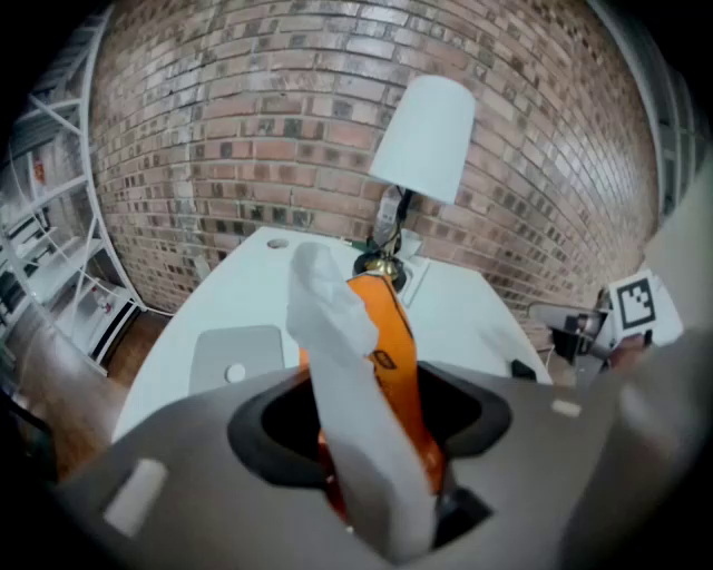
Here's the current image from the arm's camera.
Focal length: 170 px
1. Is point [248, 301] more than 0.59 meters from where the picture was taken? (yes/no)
no
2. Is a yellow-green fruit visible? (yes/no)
no
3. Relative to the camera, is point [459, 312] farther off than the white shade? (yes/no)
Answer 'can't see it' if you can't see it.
yes
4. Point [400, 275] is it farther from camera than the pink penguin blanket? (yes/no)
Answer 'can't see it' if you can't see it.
can't see it
